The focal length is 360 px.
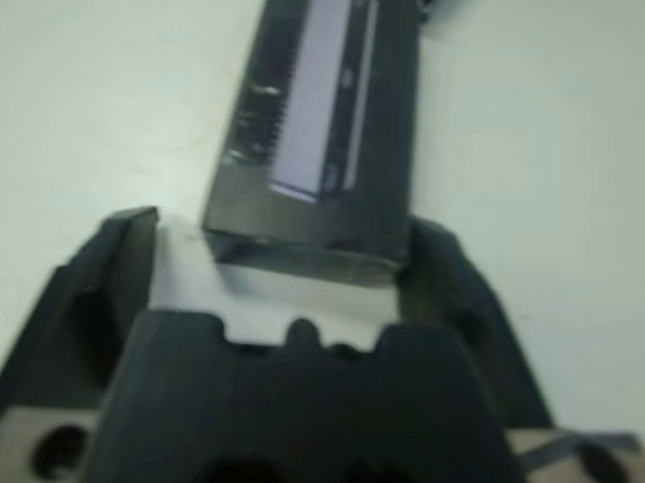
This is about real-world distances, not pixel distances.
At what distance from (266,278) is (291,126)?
0.149ft

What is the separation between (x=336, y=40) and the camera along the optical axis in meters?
0.123

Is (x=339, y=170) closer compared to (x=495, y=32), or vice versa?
(x=339, y=170)

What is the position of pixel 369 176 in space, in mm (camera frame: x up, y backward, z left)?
(18, -104, -13)

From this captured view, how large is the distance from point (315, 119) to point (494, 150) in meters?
0.070

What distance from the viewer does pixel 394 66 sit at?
0.121 m

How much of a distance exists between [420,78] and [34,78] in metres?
0.149

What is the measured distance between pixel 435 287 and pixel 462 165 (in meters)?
0.062

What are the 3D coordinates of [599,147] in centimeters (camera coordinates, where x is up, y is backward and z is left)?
(3.4, -14.8, -10.1)

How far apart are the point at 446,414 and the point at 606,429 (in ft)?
0.287

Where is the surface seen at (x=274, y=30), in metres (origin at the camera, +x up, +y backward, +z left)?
(0.070, -0.122, 0.016)

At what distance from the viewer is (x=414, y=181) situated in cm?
13.0

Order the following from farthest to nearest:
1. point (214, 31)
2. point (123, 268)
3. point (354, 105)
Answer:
point (214, 31) → point (354, 105) → point (123, 268)

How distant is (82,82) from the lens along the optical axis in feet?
0.425

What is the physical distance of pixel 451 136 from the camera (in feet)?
0.460

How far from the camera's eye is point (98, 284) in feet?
0.238

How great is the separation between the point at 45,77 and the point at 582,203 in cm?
20.0

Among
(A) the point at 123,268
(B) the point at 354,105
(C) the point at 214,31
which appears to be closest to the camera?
(A) the point at 123,268

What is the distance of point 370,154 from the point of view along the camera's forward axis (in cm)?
10.7

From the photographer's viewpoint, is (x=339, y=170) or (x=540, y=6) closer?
(x=339, y=170)

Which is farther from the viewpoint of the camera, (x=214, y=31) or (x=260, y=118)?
(x=214, y=31)

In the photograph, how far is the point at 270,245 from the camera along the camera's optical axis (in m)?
0.094

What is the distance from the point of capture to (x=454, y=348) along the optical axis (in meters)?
0.058
